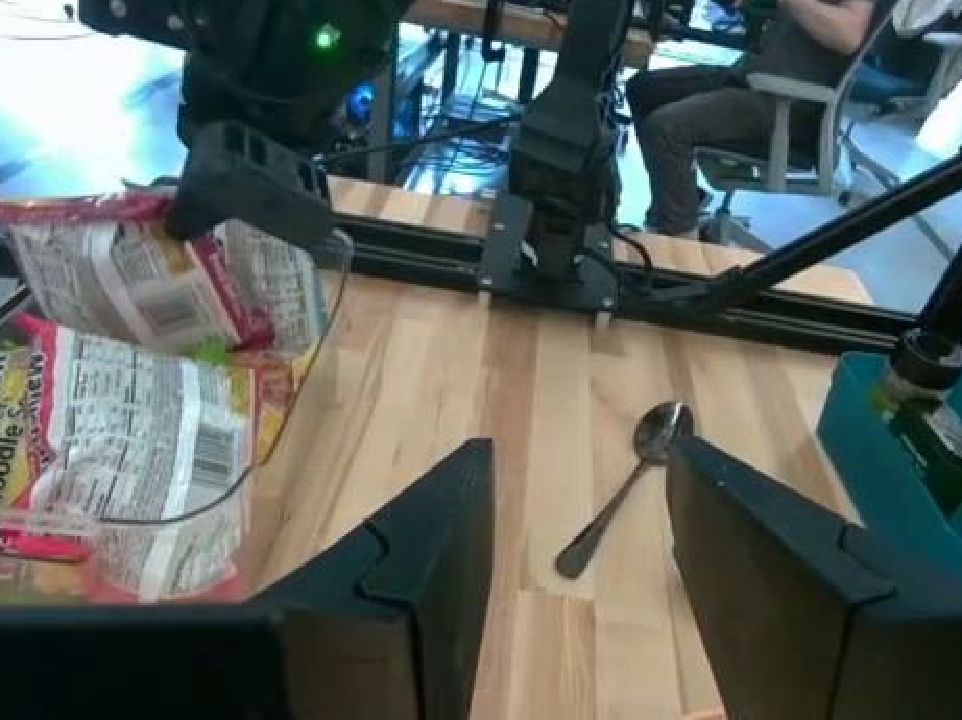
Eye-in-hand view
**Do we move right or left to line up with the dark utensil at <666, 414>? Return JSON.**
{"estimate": "right"}

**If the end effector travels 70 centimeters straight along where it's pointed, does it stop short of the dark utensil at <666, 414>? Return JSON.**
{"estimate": false}

